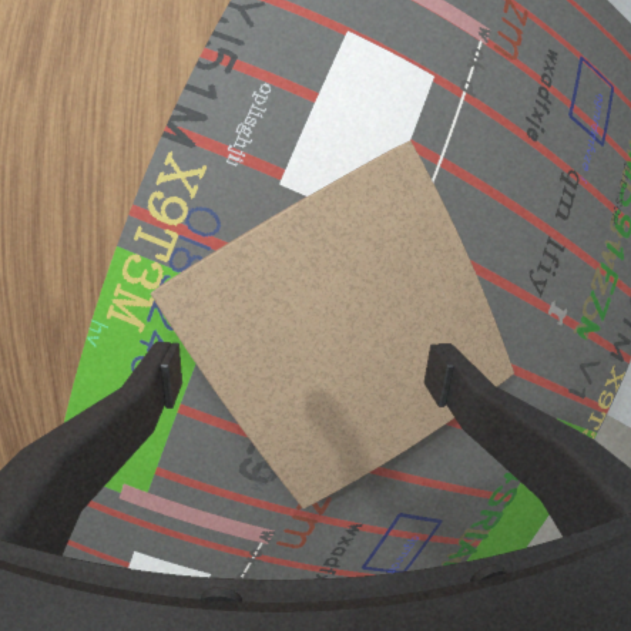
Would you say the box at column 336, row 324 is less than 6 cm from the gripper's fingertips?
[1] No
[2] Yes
[1]
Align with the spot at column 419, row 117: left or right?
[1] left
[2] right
[2]
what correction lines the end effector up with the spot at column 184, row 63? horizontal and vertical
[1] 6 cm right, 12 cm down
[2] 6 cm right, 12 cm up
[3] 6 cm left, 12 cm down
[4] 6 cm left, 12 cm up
[4]
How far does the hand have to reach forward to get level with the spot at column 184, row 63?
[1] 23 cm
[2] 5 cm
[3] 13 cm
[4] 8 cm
[3]
